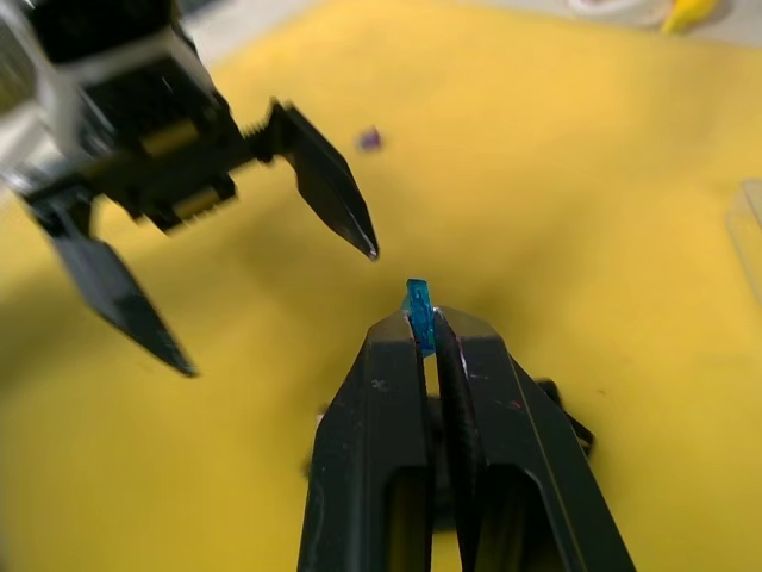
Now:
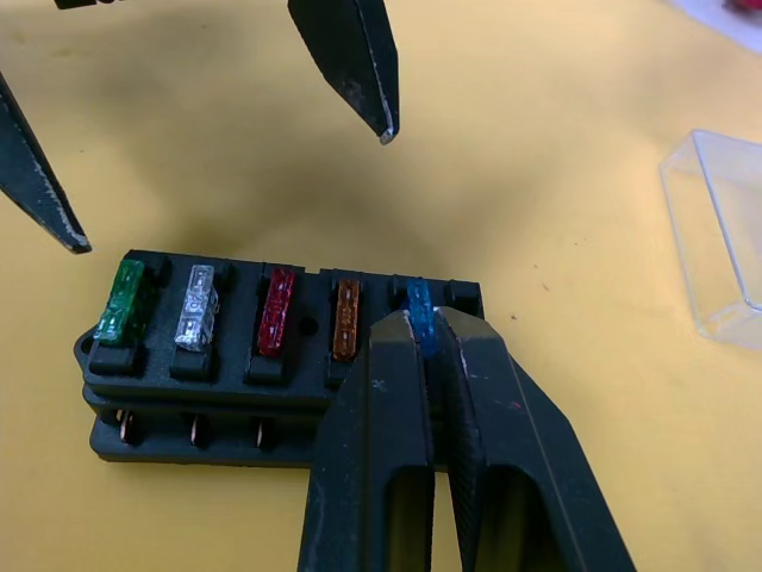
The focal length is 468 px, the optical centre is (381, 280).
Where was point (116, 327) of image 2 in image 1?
hidden
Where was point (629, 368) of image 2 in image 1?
[716, 417]
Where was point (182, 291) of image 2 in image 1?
hidden
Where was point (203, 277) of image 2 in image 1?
hidden
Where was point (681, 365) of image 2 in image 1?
out of view
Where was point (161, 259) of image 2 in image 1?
hidden
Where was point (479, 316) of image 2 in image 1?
[562, 403]
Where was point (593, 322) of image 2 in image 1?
[675, 380]
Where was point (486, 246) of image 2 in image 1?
[568, 332]
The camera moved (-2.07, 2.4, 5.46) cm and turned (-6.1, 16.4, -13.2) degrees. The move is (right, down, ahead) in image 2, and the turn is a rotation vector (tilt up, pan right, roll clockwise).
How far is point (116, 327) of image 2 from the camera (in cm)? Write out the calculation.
Match in image 1: hidden, so can't triangulate
Depth by eye ≈ 10.1 cm
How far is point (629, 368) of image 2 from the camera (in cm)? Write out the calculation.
Match in image 1: (716, 417)
Lens distortion: small
Corrected for the turn = (716, 417) rotated by (6.1, -16.4, 13.2) degrees = (512, 397)
Disparity in x = 512 − 629 = -117 px
Pixels from centre = 512 − 381 = 131 px
Depth = (focal length × move right − pixels from centre × move ahead) / disparity = (468 × (-2.07) − 131 × 5.46) / (-117) = (-968.76 − 715.26) / (-117) = -1684.02 / (-117) = 14.4 cm
